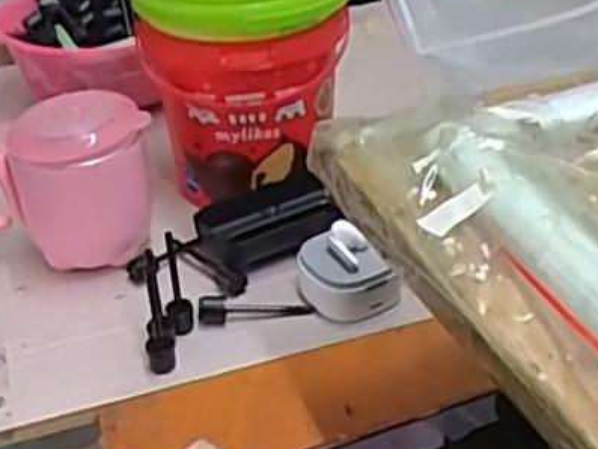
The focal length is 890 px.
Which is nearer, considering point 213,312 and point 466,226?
point 466,226

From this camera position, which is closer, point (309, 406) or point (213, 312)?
point (309, 406)

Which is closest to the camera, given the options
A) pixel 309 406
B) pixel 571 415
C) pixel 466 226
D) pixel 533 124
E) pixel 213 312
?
pixel 571 415

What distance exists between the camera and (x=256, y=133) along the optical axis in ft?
1.807

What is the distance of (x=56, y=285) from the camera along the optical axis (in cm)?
54.0

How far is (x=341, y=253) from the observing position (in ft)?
1.650

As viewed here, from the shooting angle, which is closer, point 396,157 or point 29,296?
point 396,157

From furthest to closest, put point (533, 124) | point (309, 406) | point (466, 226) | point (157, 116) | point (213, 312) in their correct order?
point (157, 116)
point (213, 312)
point (309, 406)
point (533, 124)
point (466, 226)

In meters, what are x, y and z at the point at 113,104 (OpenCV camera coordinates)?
(-0.112, -0.072, 0.531)

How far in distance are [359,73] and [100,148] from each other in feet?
1.494

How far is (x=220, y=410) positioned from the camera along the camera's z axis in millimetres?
439

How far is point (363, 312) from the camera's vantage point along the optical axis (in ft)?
1.632

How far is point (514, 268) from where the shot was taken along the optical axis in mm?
281

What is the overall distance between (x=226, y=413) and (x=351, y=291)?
0.330 ft

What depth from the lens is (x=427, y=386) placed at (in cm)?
44.2

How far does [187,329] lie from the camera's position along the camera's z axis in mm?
491

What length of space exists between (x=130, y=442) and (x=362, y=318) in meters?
0.149

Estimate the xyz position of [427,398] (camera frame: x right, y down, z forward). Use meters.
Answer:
(0.062, 0.085, 0.437)

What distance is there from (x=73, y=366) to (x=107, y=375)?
22 mm

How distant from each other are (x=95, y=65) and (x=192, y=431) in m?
0.345

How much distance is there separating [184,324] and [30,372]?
0.085 meters

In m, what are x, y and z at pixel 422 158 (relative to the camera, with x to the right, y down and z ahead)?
(0.046, -0.025, 0.334)

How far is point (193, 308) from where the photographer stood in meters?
0.496
